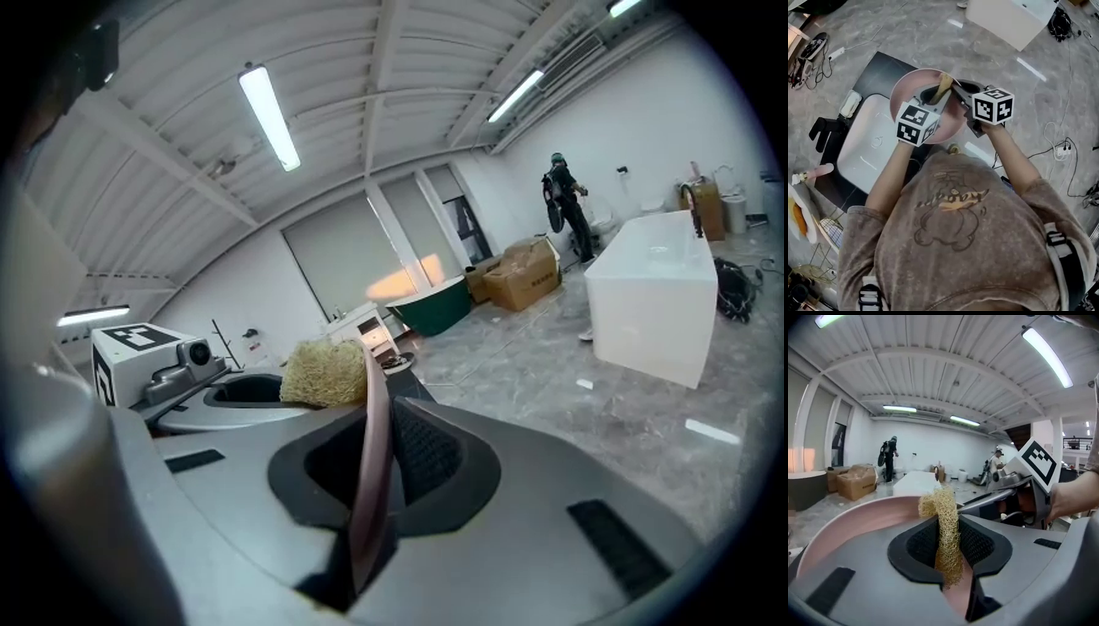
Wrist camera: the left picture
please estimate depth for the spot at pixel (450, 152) The spot at pixel (450, 152) sits about 3.078 m away.
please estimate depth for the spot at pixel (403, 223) The spot at pixel (403, 223) sits about 3.152 m away.
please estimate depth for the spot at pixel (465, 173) The spot at pixel (465, 173) sits about 3.156 m away.
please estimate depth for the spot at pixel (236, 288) The spot at pixel (236, 288) sits about 2.559 m away.
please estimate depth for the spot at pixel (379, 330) The spot at pixel (379, 330) sits about 2.537 m away.
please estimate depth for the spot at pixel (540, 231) The spot at pixel (540, 231) sits about 3.363 m away.
